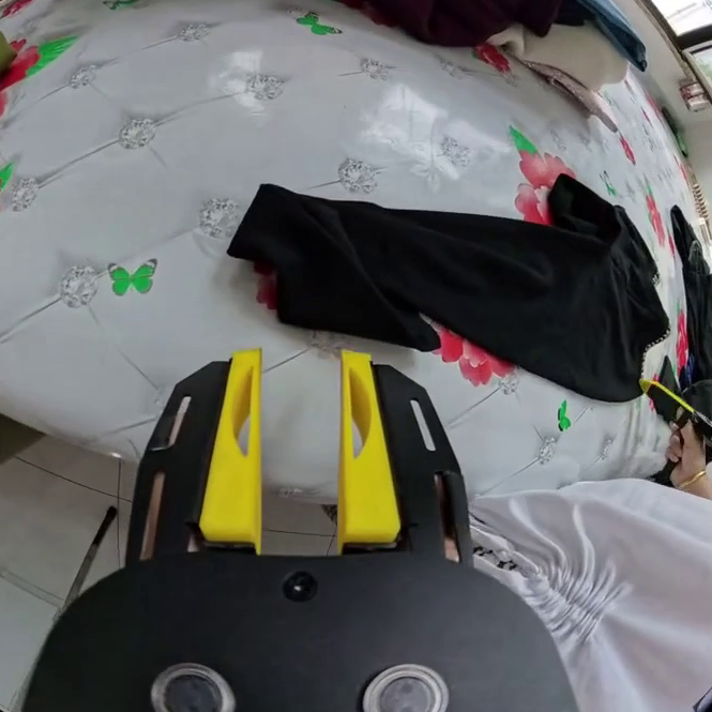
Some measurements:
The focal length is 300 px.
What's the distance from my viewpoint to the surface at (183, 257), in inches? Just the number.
7.3
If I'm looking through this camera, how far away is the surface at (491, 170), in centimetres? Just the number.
27.6
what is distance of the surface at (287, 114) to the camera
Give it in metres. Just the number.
0.204
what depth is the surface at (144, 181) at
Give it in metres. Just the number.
0.170
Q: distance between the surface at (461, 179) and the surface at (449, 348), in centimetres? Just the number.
16.8
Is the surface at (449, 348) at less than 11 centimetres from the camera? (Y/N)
N
